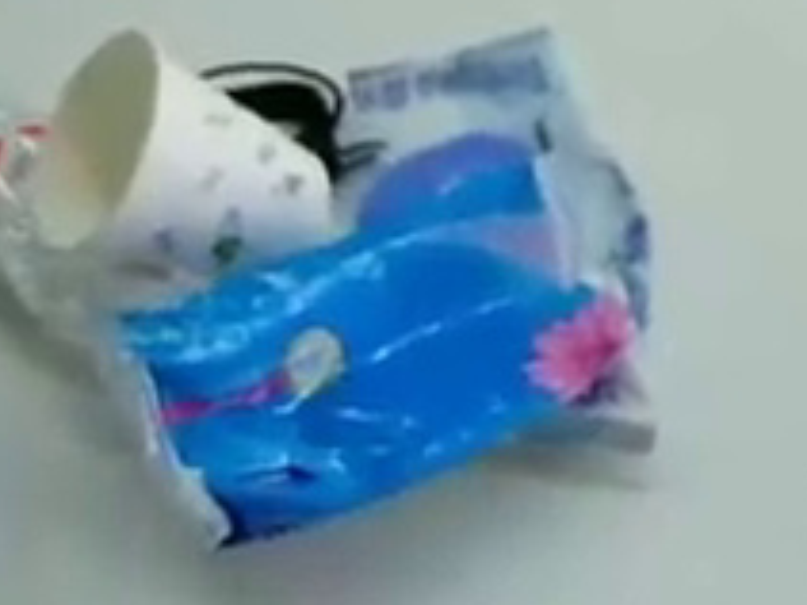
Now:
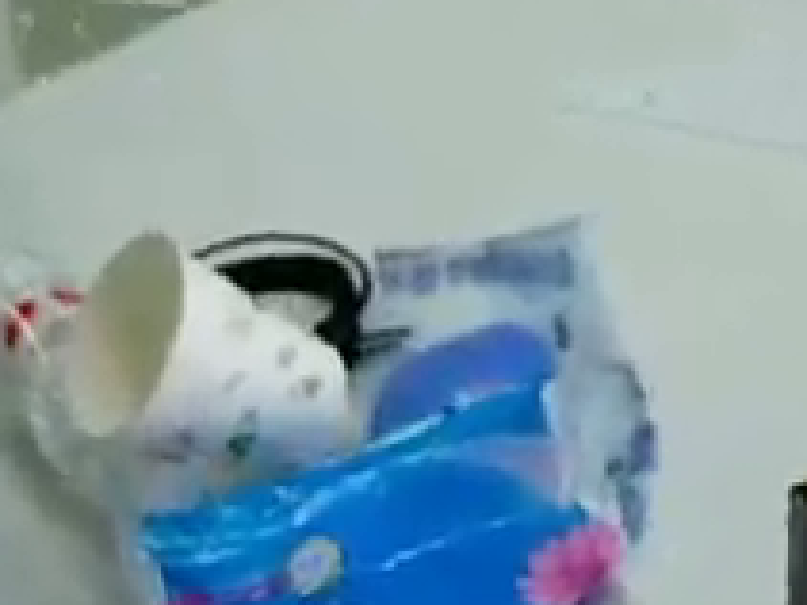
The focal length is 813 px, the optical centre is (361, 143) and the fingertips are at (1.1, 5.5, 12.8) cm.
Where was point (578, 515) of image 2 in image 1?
[583, 294]
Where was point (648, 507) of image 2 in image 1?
[648, 298]
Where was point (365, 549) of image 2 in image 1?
[365, 340]
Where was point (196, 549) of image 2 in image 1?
[186, 344]
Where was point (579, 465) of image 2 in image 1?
[578, 247]
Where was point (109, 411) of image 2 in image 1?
[80, 216]
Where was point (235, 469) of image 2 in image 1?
[220, 272]
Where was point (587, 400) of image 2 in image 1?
[574, 199]
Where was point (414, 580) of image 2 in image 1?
[418, 368]
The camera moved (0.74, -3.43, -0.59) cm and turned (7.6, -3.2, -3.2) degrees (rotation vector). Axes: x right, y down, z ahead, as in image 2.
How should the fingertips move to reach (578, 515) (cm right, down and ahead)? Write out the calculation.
Match in image 1: (583, 294)
Lens distortion: too large to triangulate
Depth by eye ≈ 21.6 cm
Right of the camera ≈ 6.4 cm
Down from the camera ≈ 11.0 cm
Offset = (right, down, depth) - fingertips = (6.4, 11.0, 21.6) - (1.1, 5.5, 12.8) = (5.3, 5.5, 8.8) cm
Would closing now pinch that exact spot? no
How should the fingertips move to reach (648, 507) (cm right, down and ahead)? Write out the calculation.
Match in image 1: (648, 298)
Lens distortion: too large to triangulate
Depth by eye ≈ 24.7 cm
Right of the camera ≈ 9.9 cm
Down from the camera ≈ 12.5 cm
Offset = (right, down, depth) - fingertips = (9.9, 12.5, 24.7) - (1.1, 5.5, 12.8) = (8.8, 7.0, 11.9) cm
Would closing now pinch that exact spot? no
